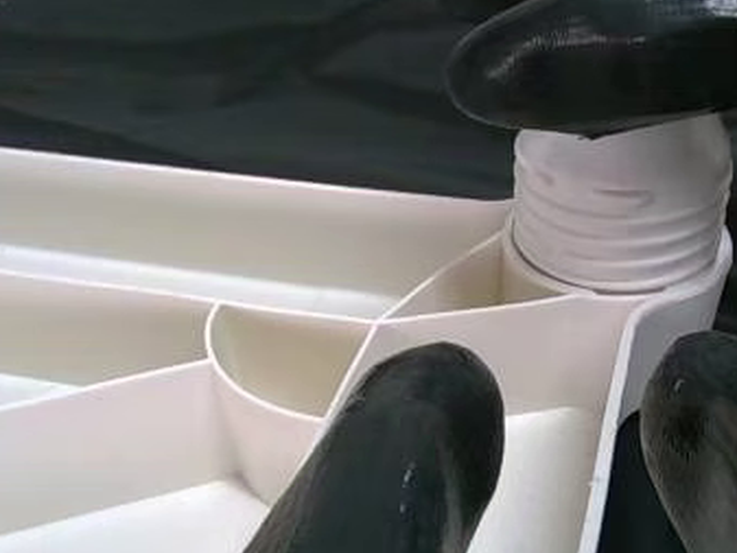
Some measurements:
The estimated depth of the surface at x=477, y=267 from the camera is 20.7 centimeters.
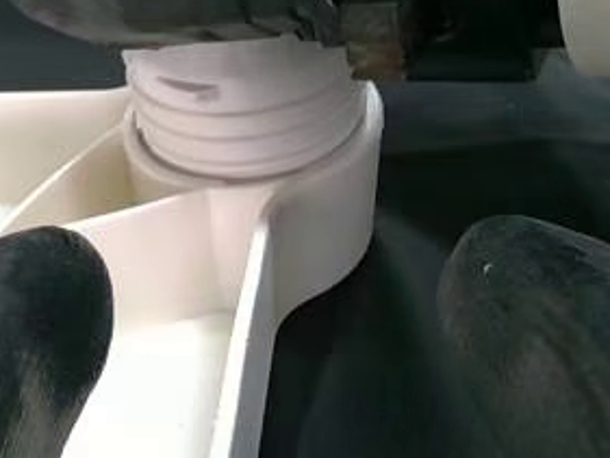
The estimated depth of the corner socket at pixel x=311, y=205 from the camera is 17.5 centimeters.
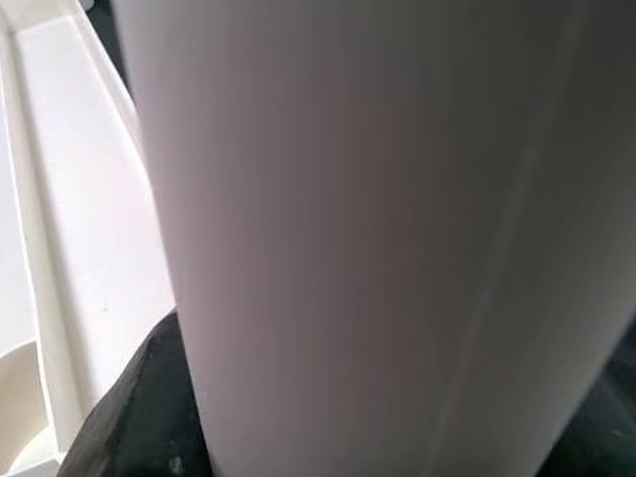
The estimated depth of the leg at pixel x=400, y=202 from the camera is 4.7 centimeters.
